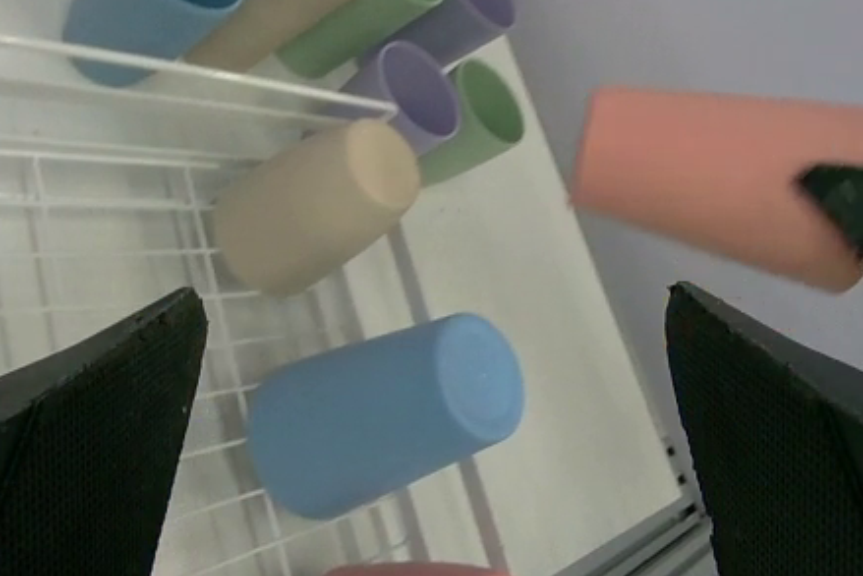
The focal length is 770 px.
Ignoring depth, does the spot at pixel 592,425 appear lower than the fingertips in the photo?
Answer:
yes
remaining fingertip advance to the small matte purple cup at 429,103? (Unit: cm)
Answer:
34.5
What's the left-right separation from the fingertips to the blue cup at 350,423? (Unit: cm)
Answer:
left: 3.8
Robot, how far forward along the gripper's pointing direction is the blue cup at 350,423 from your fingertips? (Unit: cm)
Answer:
6.9
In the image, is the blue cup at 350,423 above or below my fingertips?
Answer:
below
